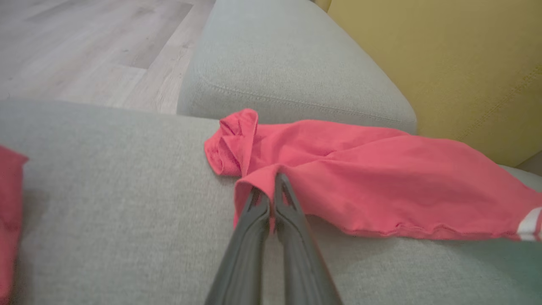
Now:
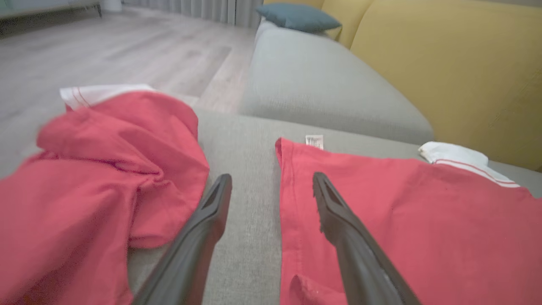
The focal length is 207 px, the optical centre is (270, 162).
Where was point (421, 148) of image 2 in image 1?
hidden
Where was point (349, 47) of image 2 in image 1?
[326, 10]
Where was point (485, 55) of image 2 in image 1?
[486, 30]
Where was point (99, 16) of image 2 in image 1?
out of view
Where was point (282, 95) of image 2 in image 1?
[232, 76]
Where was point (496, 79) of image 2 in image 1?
[497, 61]
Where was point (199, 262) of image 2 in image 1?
on the gripper
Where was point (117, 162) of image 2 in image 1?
out of view
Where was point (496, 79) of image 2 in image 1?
[497, 63]
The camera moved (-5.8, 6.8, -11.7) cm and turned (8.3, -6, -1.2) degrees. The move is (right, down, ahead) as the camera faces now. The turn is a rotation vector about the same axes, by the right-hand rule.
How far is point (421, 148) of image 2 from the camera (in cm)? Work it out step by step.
Match in image 1: hidden, so can't triangulate
Depth by eye ≈ 35.7 cm
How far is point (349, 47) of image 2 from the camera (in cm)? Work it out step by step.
Match in image 1: (326, 10)
Lens distortion: small
Corrected for the turn = (326, 10) rotated by (-8.3, 6, 1.2) degrees = (347, 49)
Disparity in x = 347 - 349 = -2 px, too small to triangulate
Depth by eye ≈ 139.7 cm
